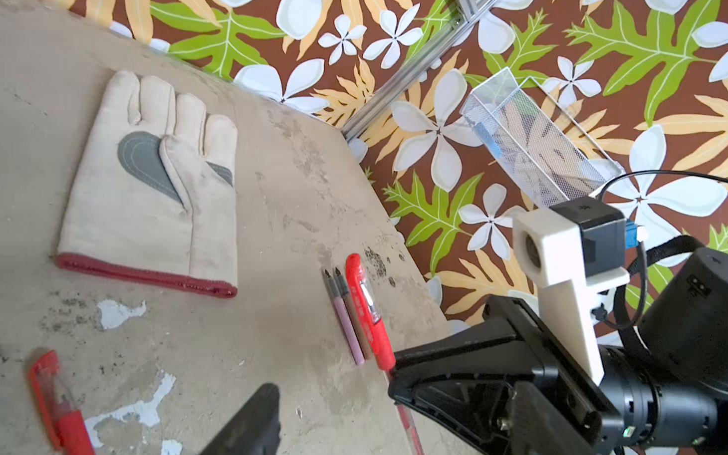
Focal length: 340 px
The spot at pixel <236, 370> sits 11.9in from the camera.
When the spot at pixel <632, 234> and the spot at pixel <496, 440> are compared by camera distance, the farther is the spot at pixel <496, 440>.
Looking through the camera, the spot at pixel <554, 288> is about 6.9in away.
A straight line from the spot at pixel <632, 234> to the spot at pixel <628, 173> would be 20.2in long.
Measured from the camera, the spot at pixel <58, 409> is 8.2in away.
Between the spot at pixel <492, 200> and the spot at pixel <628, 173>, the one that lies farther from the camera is the spot at pixel <492, 200>.
